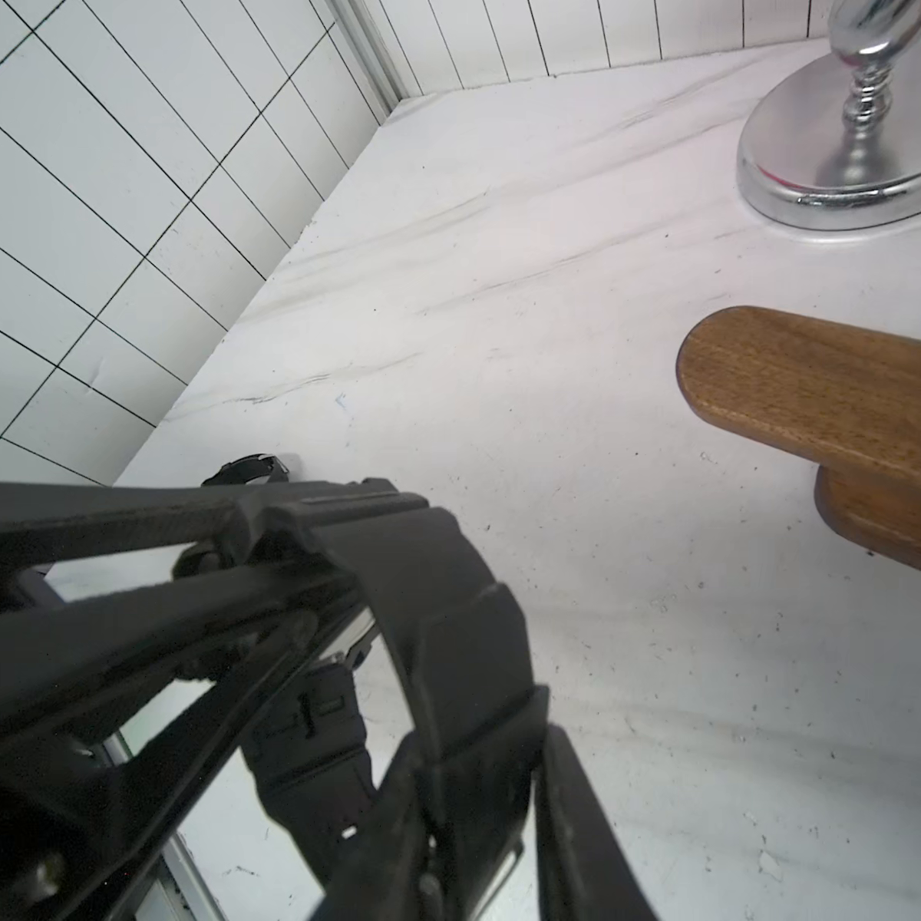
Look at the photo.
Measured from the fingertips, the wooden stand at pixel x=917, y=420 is twenty-seven centimetres away.
